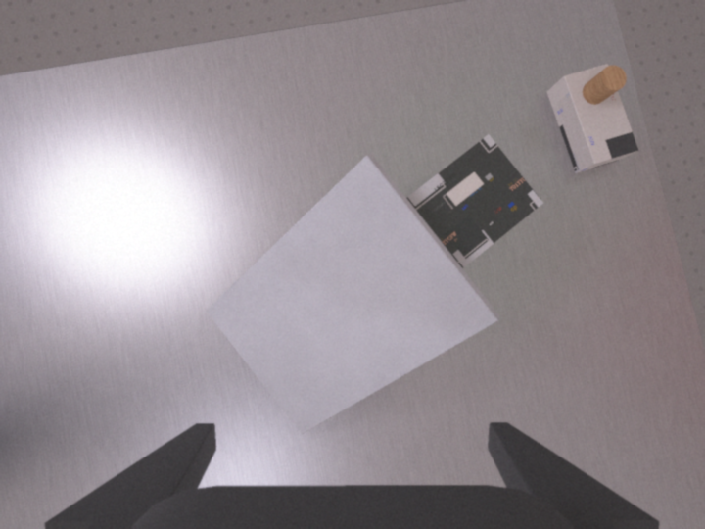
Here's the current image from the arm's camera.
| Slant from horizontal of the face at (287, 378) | 35 deg |
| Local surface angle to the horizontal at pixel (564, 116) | 90 deg |
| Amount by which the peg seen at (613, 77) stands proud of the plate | 2.2 cm |
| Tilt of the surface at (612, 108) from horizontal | 0 deg |
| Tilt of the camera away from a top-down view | 6 deg |
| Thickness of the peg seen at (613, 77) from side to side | 1.8 cm |
